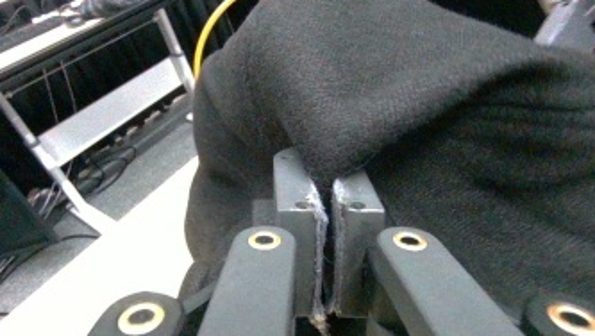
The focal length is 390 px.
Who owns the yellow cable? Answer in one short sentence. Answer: The photo doesn't show who owns the yellow cable, so I can't tell.
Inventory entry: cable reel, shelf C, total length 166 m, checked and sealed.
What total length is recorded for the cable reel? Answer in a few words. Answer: 166 m
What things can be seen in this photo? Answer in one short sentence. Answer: There is a grey gripper, a dark piece of fabric, a white surface, a yellow cable, a metal frame and some dark cables on the floor.
Of point (x=390, y=124) and point (x=201, y=134), which sits deeper in the scene? Answer: Point (x=201, y=134)
How far back from the lens is point (x=513, y=133)? Measure in cm. Round it. Answer: 10 cm
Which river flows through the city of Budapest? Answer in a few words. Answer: The Danube
Under 19 cm from the camera, the spot located at (x=454, y=92)? Answer yes or no. Answer: Yes
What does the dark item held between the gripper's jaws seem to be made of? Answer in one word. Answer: Fabric
